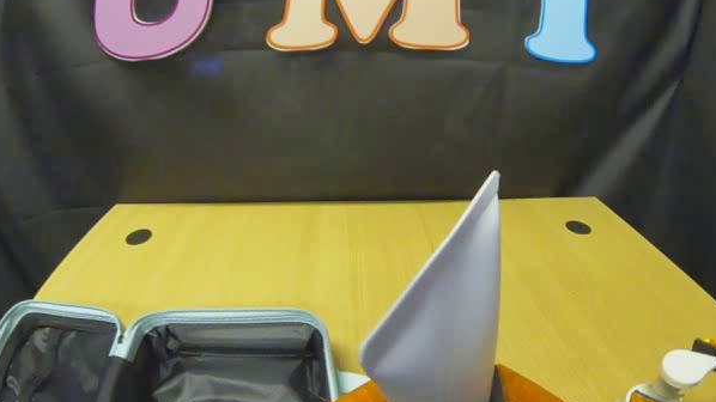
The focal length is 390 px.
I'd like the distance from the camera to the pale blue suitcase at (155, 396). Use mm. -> 317 mm
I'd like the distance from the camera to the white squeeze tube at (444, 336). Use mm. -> 78 mm
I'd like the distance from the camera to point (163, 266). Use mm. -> 549 mm
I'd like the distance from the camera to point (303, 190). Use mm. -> 737 mm
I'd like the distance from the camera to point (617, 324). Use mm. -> 390 mm
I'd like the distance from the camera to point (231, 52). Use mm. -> 581 mm
